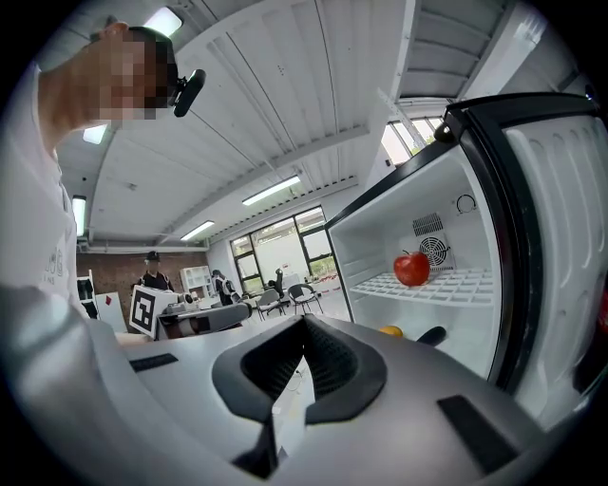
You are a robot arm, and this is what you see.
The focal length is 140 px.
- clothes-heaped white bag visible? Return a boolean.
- false
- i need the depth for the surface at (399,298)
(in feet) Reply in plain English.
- Relative to the camera, the surface at (399,298) sits at a depth of 0.8 ft.
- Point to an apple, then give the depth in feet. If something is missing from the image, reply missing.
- (412,268), 0.8 ft
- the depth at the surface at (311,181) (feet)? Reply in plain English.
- From the lens, the surface at (311,181) is about 10.9 ft away.
